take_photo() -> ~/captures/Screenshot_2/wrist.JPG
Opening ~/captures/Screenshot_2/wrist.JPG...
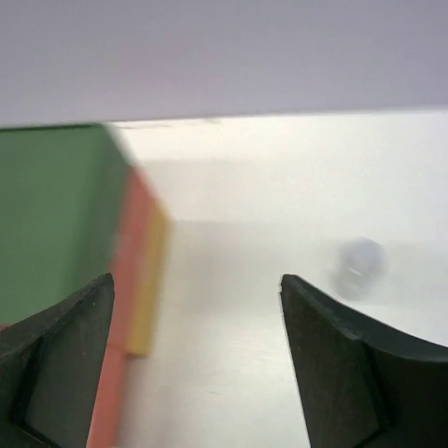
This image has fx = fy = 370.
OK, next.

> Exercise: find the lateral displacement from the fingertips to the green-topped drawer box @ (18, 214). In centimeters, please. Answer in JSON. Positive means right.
{"right_cm": -16.0}
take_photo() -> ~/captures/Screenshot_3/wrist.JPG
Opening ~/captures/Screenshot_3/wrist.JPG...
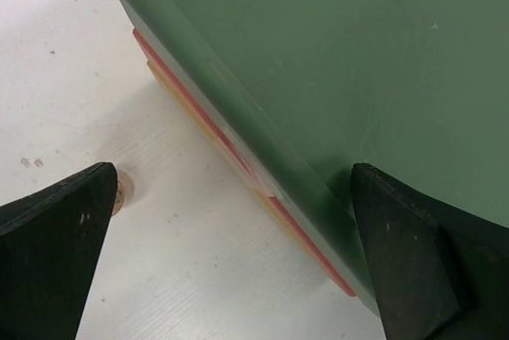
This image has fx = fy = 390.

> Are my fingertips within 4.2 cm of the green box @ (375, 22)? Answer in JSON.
{"estimate": false}
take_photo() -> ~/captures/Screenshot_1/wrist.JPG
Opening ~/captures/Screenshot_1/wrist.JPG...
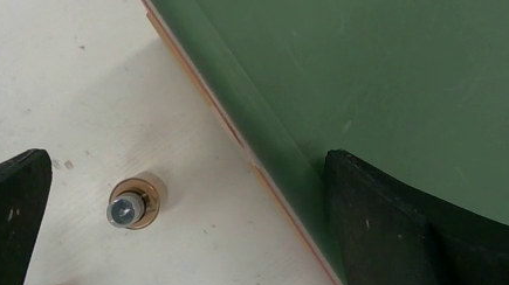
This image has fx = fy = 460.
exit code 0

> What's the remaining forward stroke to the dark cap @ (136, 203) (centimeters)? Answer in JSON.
{"estimate_cm": 5.4}
